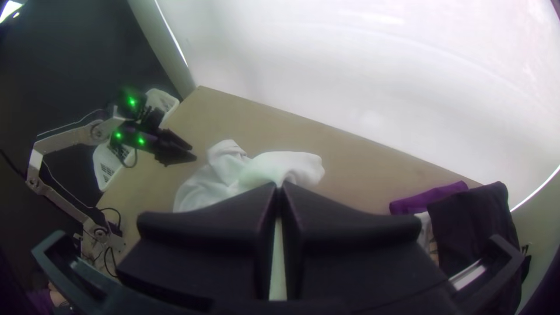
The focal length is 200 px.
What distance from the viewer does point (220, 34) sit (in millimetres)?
708

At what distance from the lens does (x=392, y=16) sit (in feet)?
1.08

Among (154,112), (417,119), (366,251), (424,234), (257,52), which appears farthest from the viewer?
(257,52)

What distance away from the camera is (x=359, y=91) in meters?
0.54

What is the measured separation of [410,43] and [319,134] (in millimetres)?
335

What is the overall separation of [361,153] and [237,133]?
0.36m

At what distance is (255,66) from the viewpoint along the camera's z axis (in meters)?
0.74

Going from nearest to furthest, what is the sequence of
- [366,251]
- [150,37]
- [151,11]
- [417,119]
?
[366,251] < [417,119] < [151,11] < [150,37]

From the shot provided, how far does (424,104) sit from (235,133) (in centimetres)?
55.4

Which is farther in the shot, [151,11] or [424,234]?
[151,11]

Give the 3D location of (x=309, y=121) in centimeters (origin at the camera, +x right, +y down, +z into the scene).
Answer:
(8.3, -3.5, 57.0)

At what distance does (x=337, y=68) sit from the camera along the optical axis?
0.53 meters

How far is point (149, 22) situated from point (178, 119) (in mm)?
915

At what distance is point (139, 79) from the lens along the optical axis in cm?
134.8

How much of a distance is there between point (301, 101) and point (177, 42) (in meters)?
0.84

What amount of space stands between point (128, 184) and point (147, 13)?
42.99 inches

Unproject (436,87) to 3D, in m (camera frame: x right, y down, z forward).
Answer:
(0.384, -0.115, 0.373)

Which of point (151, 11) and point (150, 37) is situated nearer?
point (151, 11)

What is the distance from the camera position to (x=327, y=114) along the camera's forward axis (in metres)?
0.69

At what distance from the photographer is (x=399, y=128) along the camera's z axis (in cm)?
53.2

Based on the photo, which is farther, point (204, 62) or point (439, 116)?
point (204, 62)

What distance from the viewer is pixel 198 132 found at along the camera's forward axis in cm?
64.7

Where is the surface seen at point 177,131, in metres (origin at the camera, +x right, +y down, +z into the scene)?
(-0.383, -0.008, 0.678)
